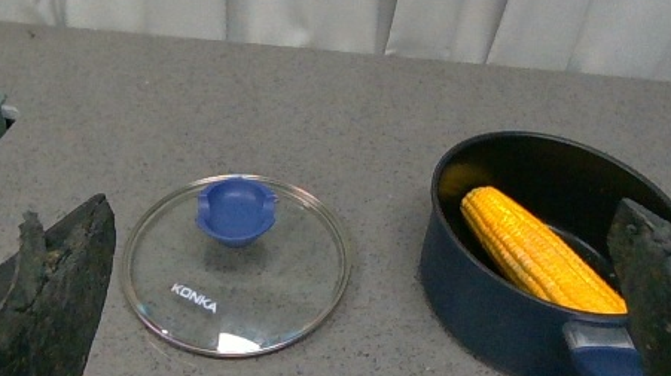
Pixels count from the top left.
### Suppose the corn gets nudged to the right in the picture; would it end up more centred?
No.

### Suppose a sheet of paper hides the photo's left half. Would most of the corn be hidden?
No.

